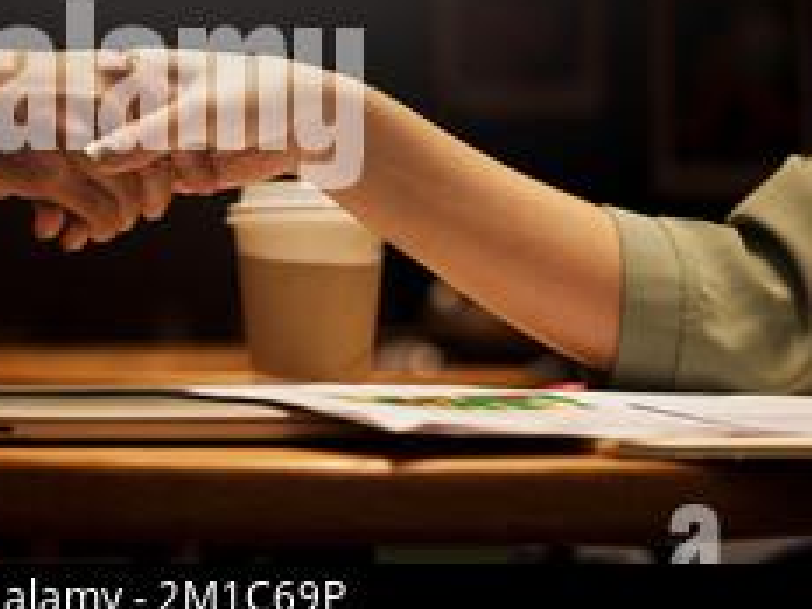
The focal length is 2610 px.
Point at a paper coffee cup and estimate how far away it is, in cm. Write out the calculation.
Position in the image: (306, 285)
Edge pixels: (278, 183), (334, 379)
Apparent span = sqrt((334 - 278)^2 + (379 - 183)^2) = 204 px
Physical span ≈ 12.6 cm
Distance = focal length * physical span / apparent span = 2610 * 12.6 / 204 = 161.2 cm
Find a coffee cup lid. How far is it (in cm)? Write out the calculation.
Position in the image: (281, 197)
Edge pixels: (232, 204), (330, 197)
Apparent span = sqrt((330 - 232)^2 + (204 - 197)^2) = 98 px
Physical span ≈ 6.1 cm
Distance = focal length * physical span / apparent span = 2610 * 6.1 / 98 = 162.5 cm
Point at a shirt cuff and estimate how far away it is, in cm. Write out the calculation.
Position in the image: (649, 306)
Edge pixels: (649, 218), (652, 386)
Apparent span = sqrt((652 - 649)^2 + (386 - 218)^2) = 168 px
Physical span ≈ 9.5 cm
Distance = focal length * physical span / apparent span = 2610 * 9.5 / 168 = 147.6 cm
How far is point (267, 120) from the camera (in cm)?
144.9
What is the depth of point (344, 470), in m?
1.143
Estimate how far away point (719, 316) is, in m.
1.483
